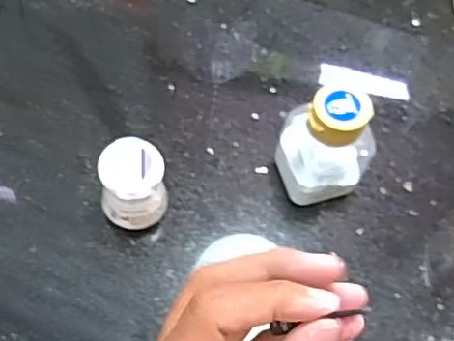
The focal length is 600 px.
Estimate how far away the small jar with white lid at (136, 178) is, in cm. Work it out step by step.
Opposite edges: (132, 136), (132, 231)
Physical size ≈ 5.4 cm
Apparent size = 231 − 136 = 95 px
Depth = focal length × physical size / apparent size = 600 × 5.4 / 95 = 34.1 cm
